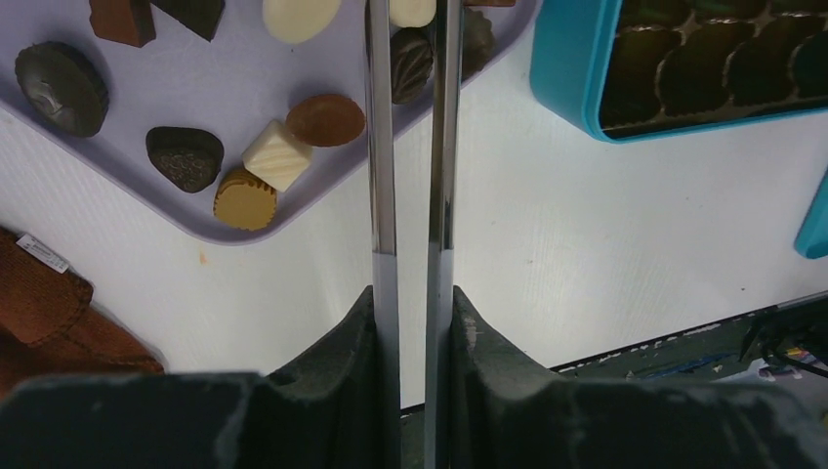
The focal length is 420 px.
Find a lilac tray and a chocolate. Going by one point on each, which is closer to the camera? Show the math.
Lilac tray: pixel (223, 85), depth ≈ 19.3 cm
Chocolate: pixel (59, 78), depth ≈ 15.9 cm
Depths: 15.9 < 19.3
Answer: chocolate
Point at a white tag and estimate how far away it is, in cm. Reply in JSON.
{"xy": [32, 246], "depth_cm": 20.9}
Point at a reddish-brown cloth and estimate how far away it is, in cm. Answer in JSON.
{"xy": [59, 337], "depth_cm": 24.0}
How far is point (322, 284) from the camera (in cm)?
27.8
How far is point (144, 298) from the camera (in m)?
0.247
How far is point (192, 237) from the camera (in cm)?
23.4
